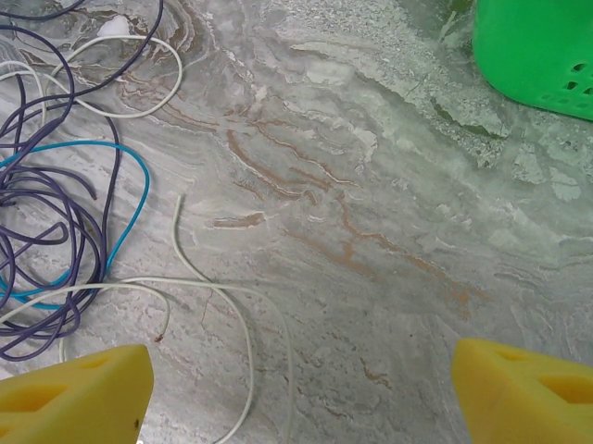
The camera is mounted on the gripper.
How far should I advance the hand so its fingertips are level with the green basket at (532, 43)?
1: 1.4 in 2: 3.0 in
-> 2
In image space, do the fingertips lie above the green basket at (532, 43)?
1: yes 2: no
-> 2
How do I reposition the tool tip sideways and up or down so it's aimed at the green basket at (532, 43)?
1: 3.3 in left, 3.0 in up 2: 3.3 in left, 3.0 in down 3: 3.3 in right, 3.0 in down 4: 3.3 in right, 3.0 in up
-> 4
